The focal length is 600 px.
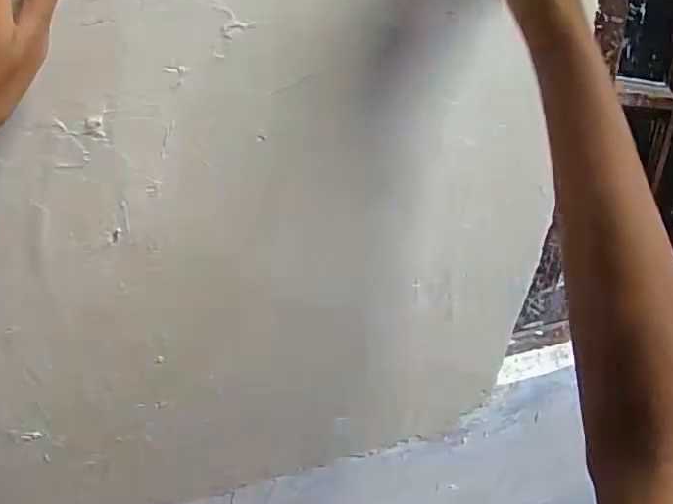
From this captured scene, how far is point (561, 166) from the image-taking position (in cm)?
31.8

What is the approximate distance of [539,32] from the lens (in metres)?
0.30

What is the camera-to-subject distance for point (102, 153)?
34.6 cm

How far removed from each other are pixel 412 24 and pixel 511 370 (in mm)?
438

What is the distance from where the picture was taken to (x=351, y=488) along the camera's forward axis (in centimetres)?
66.6

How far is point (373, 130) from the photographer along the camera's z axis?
42.1 cm

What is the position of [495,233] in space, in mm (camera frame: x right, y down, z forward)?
(140, -15, 513)

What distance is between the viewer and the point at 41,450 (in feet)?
1.51

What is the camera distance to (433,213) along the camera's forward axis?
1.573ft

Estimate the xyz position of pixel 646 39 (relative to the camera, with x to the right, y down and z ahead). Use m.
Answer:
(0.346, -0.213, 0.552)

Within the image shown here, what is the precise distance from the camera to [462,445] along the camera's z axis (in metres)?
0.70

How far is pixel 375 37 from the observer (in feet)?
1.25

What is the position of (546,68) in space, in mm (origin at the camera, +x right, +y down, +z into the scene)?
(121, -97, 307)
